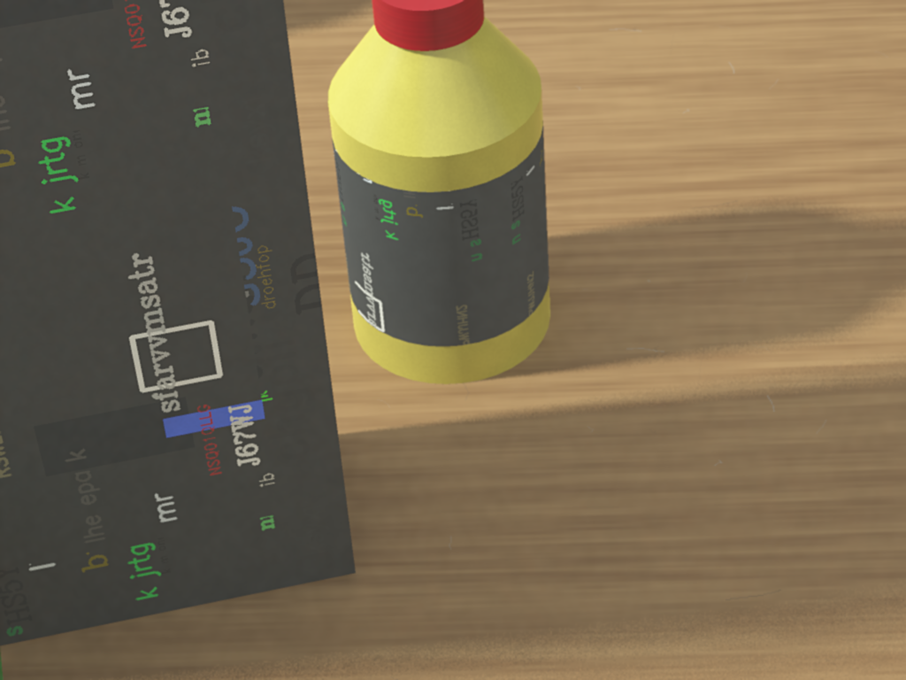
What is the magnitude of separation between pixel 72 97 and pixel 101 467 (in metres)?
0.113

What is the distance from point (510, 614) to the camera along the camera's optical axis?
2.040 feet

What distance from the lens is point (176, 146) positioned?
528 mm

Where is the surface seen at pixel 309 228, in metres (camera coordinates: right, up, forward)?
(-0.034, 0.026, 0.553)

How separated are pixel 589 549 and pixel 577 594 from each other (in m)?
0.016

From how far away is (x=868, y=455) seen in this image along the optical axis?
2.157 feet

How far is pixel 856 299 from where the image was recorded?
0.705 metres

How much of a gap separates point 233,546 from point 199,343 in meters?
0.072

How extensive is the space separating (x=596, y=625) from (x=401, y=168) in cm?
13.3

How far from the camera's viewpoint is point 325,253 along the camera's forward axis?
0.735 meters

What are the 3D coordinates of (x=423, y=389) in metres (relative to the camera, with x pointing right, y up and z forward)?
(-0.009, -0.014, 0.687)

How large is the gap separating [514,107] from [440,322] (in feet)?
0.230

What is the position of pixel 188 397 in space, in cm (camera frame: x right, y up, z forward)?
(-6.5, -1.4, 57.9)

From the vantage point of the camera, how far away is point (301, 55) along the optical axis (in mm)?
813

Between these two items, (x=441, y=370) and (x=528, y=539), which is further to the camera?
(x=441, y=370)

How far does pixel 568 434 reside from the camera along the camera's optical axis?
2.199 ft

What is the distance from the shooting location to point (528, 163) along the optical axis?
65.0 cm

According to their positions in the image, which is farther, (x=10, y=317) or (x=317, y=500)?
(x=317, y=500)

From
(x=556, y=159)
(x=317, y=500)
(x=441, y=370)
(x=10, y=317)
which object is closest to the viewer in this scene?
(x=10, y=317)

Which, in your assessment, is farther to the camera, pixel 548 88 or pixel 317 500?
pixel 548 88

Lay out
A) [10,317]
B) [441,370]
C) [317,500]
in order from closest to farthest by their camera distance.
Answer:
[10,317]
[317,500]
[441,370]

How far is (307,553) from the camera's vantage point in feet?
2.052

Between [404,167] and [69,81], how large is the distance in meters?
0.143
